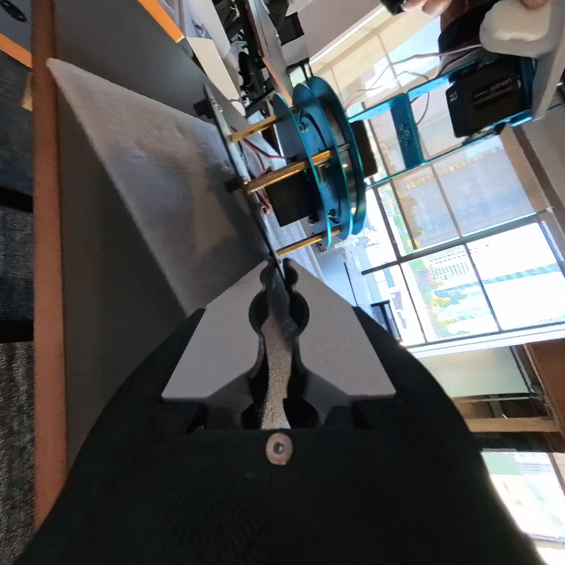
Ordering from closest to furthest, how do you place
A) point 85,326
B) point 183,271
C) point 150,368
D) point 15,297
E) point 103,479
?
point 103,479
point 150,368
point 85,326
point 183,271
point 15,297

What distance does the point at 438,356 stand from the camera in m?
2.90

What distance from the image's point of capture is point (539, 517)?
2.57 meters

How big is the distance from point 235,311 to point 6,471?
115.3 centimetres

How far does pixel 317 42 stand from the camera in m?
3.90

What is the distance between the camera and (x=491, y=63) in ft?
0.62

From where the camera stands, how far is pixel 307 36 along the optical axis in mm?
3947

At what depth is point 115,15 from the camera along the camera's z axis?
17.6cm

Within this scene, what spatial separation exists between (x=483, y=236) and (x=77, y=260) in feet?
12.81

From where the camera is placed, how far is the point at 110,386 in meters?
0.10

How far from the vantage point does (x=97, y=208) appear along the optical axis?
0.12 m

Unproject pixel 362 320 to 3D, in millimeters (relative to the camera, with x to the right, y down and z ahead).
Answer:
(30, 14, 89)

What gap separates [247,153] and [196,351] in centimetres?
28.1

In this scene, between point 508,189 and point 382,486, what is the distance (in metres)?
4.08

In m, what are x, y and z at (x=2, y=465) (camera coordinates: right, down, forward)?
(-0.830, 0.541, 0.711)

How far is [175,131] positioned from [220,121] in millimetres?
82

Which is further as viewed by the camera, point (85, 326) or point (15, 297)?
point (15, 297)

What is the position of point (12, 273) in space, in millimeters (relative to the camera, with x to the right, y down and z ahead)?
(-955, -32, 847)

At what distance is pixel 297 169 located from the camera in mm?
144

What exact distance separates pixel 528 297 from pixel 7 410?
4.21m

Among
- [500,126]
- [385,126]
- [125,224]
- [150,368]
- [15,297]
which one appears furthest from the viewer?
[385,126]

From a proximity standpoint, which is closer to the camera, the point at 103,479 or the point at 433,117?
the point at 103,479

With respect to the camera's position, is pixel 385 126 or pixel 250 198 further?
pixel 385 126
